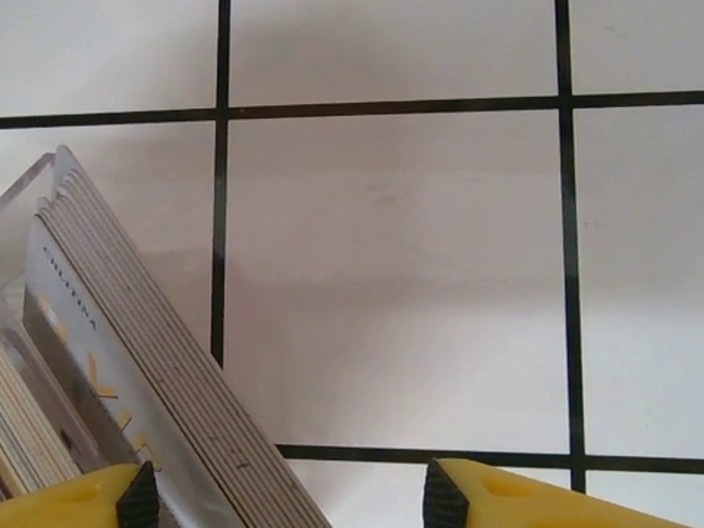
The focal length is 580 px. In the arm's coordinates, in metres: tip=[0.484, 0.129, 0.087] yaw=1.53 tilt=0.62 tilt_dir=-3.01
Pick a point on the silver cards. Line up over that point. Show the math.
Silver cards: pixel (189, 421)
Going straight down, the gripper lands at: (290, 492)
Error right in the image ≈ -0.015 m
Error up in the image ≈ 0.011 m
Image right, in the arm's axes = (cos(yaw), sin(yaw)) = (cos(1.53), sin(1.53)) = (0.041, 0.999)
Image up, in the arm's axes = (-sin(yaw), cos(yaw)) = (-0.999, 0.041)
Move = error right × image right + error up × image up = -0.015 × (0.041, 0.999) + 0.011 × (-0.999, 0.041) = (-0.012, -0.015) m
Target = tip + move = (0.484, 0.129) + (-0.012, -0.015) = (0.472, 0.114) m
Length of the move = √((-0.012)² + (-0.015)²) = 0.019 m
Already lined up (within 0.02 m)? 0.019 < 0.02, so yes
